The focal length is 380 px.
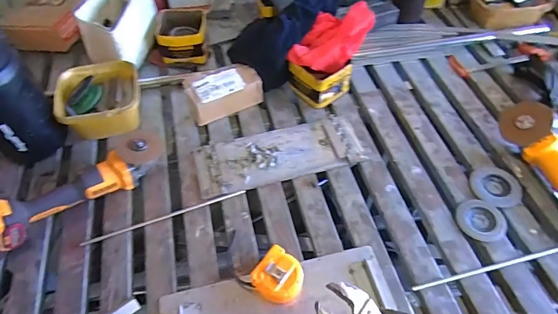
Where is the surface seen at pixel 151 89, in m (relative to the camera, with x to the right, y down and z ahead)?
(-0.314, -0.167, 0.933)

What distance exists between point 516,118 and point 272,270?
0.587 m

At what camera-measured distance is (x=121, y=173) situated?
0.721 metres

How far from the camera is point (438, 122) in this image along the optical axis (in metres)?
0.883

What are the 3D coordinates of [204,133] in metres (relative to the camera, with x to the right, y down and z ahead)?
(-0.171, -0.055, 0.873)

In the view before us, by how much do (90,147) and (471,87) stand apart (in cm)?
91.8

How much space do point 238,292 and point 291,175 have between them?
25.5 centimetres

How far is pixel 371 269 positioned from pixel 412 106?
0.434m

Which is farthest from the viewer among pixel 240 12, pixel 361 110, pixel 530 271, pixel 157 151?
pixel 240 12

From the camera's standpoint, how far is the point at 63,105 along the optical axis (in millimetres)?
803

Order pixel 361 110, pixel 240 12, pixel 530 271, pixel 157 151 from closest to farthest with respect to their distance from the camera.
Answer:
pixel 530 271
pixel 157 151
pixel 361 110
pixel 240 12

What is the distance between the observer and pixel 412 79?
3.146 feet

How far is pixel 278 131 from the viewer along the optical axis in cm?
86.0

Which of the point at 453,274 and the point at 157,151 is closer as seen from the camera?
the point at 453,274

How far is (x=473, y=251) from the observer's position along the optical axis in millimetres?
695

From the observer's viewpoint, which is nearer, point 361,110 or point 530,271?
point 530,271

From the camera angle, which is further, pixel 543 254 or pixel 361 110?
pixel 361 110

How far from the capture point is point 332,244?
704 millimetres

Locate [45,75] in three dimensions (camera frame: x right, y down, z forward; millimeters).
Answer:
(-601, -210, 979)

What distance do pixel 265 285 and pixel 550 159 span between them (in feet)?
1.977

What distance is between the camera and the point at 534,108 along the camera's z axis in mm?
776

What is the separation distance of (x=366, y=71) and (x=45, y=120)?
741mm

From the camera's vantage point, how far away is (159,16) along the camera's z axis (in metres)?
0.948
